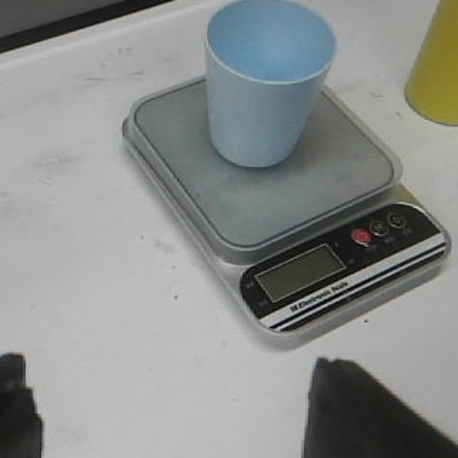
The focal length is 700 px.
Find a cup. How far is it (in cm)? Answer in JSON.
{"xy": [271, 47], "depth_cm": 43.5}
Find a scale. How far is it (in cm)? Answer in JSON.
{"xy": [316, 237], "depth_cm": 43.8}
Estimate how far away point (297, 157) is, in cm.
45.8
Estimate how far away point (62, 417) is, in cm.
38.4
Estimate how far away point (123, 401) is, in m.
0.391
